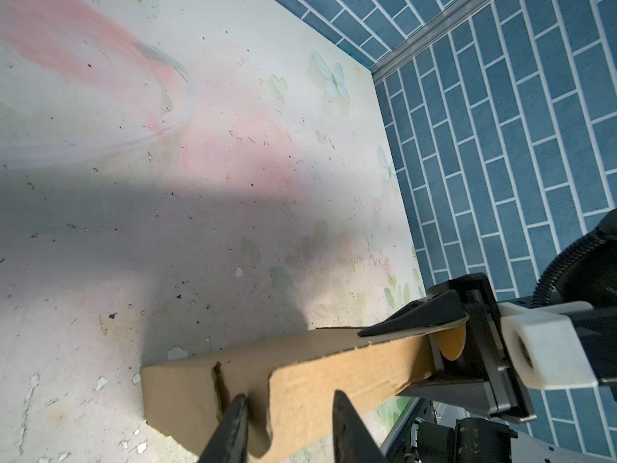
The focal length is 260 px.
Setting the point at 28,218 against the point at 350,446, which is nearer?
the point at 350,446

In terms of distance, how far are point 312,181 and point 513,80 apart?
51.7cm

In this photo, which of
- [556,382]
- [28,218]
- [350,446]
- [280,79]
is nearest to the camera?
[350,446]

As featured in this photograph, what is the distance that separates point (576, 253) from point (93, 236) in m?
0.36

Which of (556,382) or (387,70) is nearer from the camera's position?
(556,382)

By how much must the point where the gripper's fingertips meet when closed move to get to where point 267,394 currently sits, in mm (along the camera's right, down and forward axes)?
(-7, -2, 3)

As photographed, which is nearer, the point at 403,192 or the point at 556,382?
the point at 556,382

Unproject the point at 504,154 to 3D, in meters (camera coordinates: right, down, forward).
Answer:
(0.432, -0.156, 0.630)

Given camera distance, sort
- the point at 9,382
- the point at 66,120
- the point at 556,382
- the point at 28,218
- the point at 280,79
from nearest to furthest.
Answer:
the point at 556,382, the point at 9,382, the point at 28,218, the point at 66,120, the point at 280,79

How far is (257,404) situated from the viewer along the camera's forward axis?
0.09m

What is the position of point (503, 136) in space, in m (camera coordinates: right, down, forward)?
(0.426, -0.193, 0.630)

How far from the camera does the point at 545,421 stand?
0.60 meters

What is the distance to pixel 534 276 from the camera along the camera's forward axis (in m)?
0.61

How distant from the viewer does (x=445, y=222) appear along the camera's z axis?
0.71m

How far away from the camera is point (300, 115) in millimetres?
443

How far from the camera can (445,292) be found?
0.653 feet

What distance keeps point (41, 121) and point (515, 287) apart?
2.717 ft

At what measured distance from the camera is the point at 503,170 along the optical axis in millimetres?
631

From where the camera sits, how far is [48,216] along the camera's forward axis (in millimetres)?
174

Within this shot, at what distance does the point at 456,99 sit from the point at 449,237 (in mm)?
313

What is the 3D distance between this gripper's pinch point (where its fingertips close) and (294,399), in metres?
0.01

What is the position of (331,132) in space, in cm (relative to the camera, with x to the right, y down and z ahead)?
(3.9, -17.0, 50.7)

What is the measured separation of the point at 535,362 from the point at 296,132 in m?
0.38

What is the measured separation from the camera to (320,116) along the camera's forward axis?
489 millimetres

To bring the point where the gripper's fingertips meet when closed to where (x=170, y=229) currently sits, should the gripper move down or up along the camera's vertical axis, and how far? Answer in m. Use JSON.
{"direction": "up", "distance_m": 0.059}

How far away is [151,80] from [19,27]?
0.301 ft

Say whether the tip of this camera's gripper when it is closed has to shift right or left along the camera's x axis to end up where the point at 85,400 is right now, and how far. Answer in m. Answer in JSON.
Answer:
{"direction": "left", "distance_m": 0.150}
